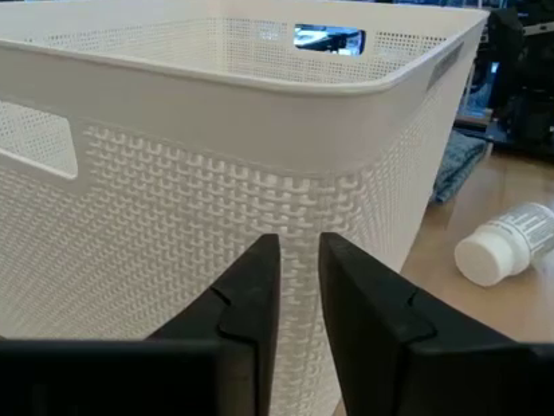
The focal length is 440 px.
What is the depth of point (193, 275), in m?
0.158
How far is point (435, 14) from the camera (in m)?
0.403
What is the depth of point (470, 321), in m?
0.063
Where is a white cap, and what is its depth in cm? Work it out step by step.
Pixel: (483, 250)
Edge pixels: (461, 273), (507, 243)
Apparent size = √((507 - 461)² + (273 - 243)²) = 55 px
True size ≈ 4.7 cm
Distance from the camera = focal length × true size / apparent size = 440 × 4.7 / 55 = 37.6 cm
